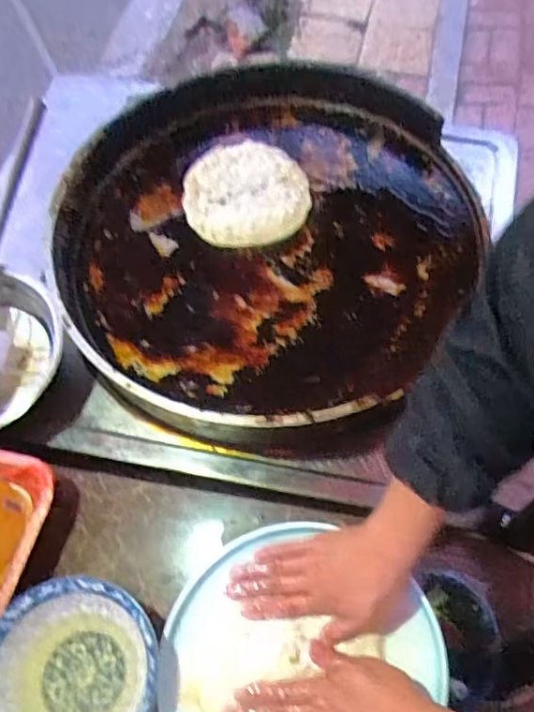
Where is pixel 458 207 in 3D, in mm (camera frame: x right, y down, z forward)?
(266, -202, 787)

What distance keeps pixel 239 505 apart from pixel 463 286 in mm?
386

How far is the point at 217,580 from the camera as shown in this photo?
1.770ft

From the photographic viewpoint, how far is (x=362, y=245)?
75.4 cm

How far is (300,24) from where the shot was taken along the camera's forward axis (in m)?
2.485

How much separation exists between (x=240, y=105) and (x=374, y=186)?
24.3cm

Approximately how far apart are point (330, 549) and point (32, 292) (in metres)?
0.482

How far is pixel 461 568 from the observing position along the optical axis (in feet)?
3.220

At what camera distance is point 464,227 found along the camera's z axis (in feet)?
2.511

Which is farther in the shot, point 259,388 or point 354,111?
point 354,111

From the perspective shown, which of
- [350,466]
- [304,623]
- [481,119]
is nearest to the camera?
[304,623]

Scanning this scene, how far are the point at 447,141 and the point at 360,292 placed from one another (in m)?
0.330

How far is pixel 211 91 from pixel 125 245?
0.277m

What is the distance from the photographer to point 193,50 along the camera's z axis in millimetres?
2510

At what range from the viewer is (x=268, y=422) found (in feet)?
1.913

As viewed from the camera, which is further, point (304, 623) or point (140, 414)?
point (140, 414)

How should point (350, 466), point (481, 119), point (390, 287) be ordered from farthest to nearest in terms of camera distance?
point (481, 119) > point (390, 287) > point (350, 466)

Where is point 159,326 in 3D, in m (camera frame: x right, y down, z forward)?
(-0.131, -0.033, 0.725)

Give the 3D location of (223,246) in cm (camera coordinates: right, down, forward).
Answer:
(-5.4, -13.9, 77.0)

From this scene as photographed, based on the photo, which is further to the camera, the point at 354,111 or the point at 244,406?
the point at 354,111

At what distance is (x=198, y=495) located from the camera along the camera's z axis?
616mm

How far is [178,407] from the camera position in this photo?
60.0cm

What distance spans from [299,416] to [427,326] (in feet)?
0.718
